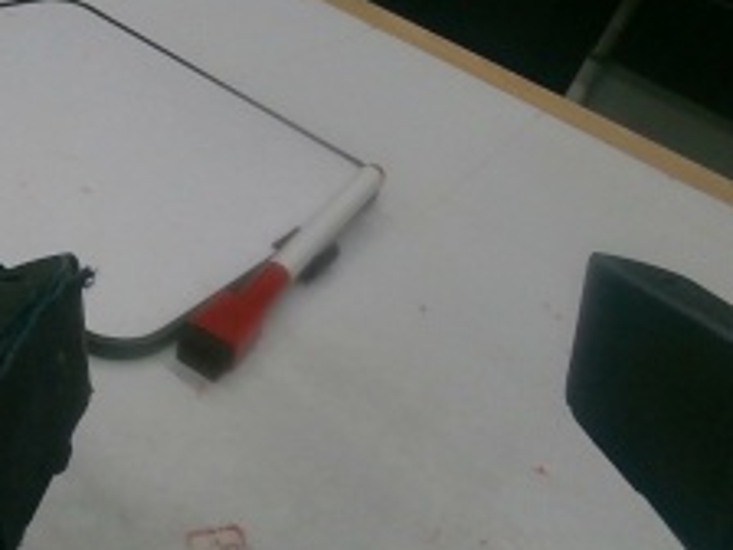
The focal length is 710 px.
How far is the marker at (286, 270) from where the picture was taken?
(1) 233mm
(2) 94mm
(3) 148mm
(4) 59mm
(1) 233mm
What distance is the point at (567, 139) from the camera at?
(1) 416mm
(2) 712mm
(1) 416mm
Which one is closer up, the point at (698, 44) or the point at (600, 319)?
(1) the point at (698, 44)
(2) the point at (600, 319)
(2) the point at (600, 319)
